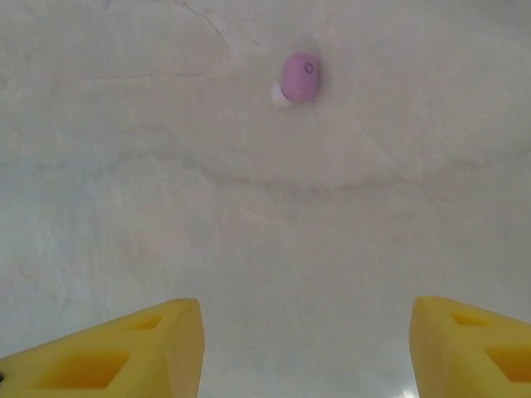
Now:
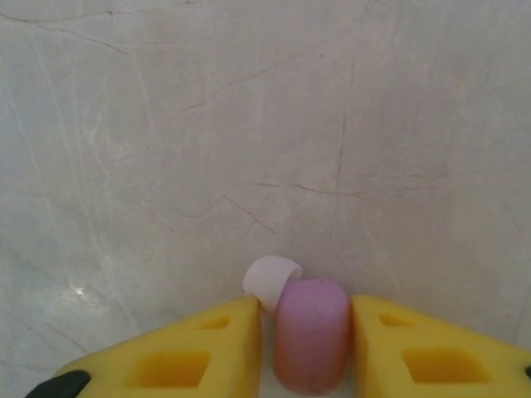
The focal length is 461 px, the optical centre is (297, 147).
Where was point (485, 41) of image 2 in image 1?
[375, 18]
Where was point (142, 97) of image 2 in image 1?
[248, 90]
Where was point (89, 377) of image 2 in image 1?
on the gripper
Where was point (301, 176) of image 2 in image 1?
[316, 102]
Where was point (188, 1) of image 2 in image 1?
[257, 44]
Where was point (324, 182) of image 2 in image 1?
[326, 101]
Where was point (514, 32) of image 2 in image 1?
[386, 10]
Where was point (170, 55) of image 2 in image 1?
[255, 69]
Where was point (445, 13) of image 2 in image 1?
[356, 13]
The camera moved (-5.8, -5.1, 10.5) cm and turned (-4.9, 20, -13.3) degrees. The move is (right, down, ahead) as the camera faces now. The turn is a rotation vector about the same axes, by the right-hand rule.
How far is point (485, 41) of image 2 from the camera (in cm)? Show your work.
Same point in image 1: (375, 18)
Lens distortion: small
Corrected for the turn = (375, 18) rotated by (4.9, -20, 13.3) degrees = (247, -21)
Parallax in x = 247 - 485 = -238 px
Pixels from centre = 247 - 297 = -50 px
Depth = (focal length * move right - pixels from centre * move ahead) / parallax = (461 * (-5.8) - (-50) * 10.5) / (-238) = (-2673.8 - (-525)) / (-238) = -2148.8 / (-238) = 9.0 cm
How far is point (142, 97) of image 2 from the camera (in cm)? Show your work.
Same point in image 1: (248, 90)
Lens distortion: small
Corrected for the turn = (248, 90) rotated by (4.9, -20, 13.3) degrees = (93, 10)
Parallax in y = 10 - 97 = -87 px
Pixels from centre = 10 - 147 = -137 px
Depth = (focal length * move down - pixels from centre * move ahead) / parallax = (461 * (-5.1) - (-137) * 10.5) / (-87) = (-2351.1 - (-1438.5)) / (-87) = -912.6 / (-87) = 10.5 cm
